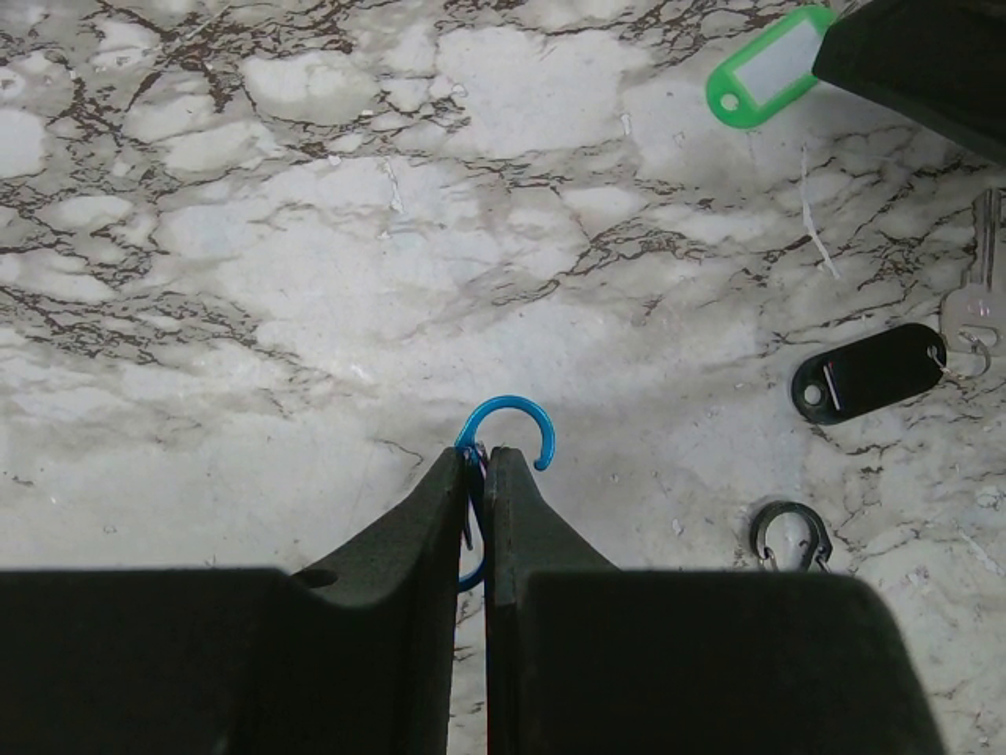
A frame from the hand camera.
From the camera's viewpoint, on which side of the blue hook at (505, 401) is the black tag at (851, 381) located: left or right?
right
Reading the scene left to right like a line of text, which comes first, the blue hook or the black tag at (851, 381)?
the blue hook
